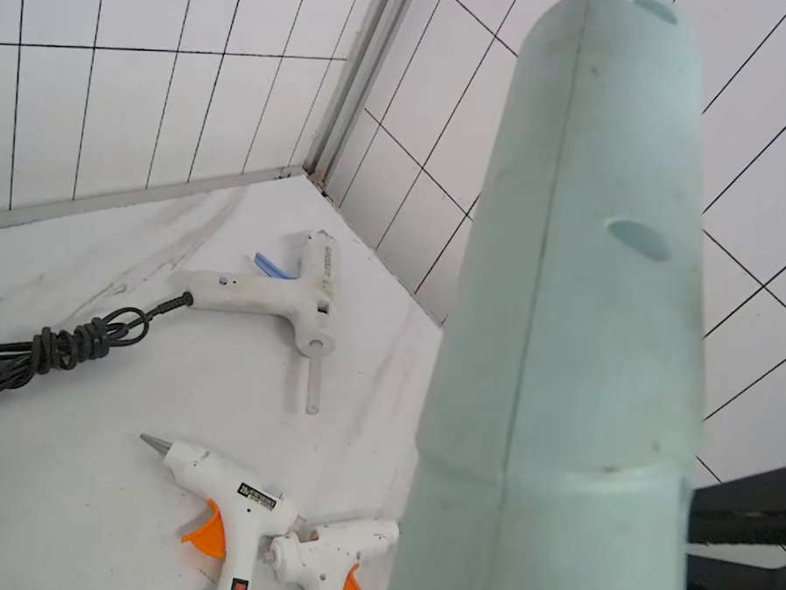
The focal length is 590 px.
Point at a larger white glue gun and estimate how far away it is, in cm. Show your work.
Location: (250, 511)
Edges: (183, 539), (294, 505)
Apparent size = √((294 - 183)² + (539 - 505)²) = 116 px
True size ≈ 8.0 cm
Distance from the camera = focal length · true size / apparent size = 590 · 8.0 / 116 = 40.7 cm
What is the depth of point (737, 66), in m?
0.521
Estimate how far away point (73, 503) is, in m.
0.389
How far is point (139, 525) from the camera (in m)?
0.401
